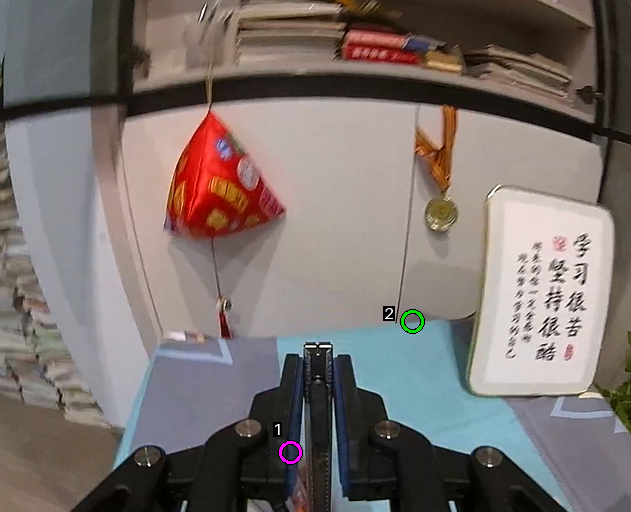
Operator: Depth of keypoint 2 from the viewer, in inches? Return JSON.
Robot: {"estimate_in": 27.5}
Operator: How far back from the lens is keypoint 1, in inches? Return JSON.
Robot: {"estimate_in": 2.6}
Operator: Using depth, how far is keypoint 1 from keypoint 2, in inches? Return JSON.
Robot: {"estimate_in": 26.7}
